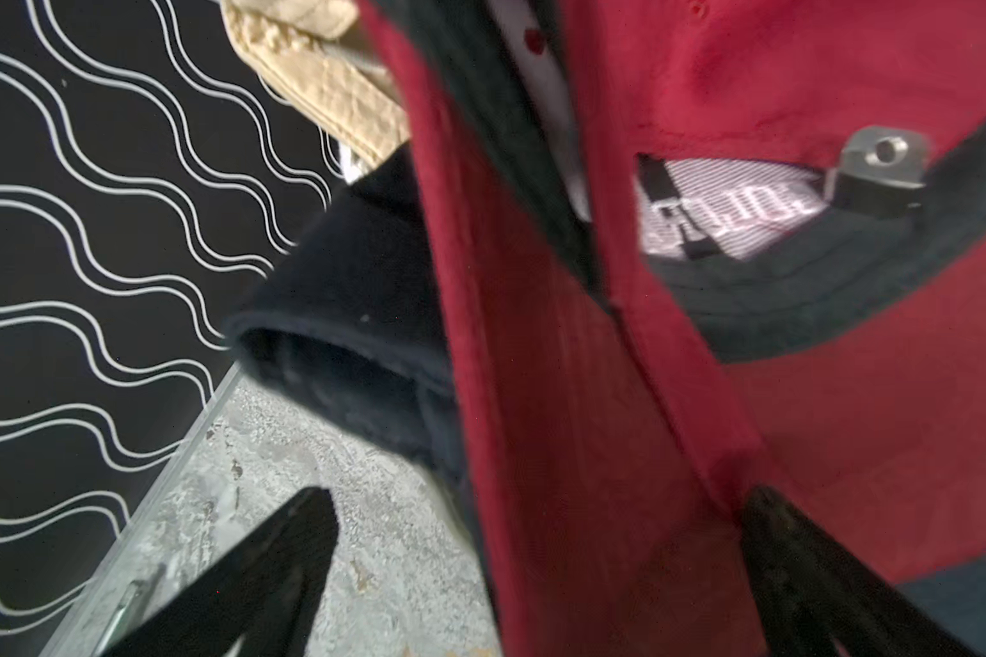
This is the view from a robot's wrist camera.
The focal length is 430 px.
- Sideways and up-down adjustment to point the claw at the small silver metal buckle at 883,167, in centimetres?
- 9.7 cm to the right, then 5.7 cm up
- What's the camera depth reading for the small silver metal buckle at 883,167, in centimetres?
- roughly 12.0 cm
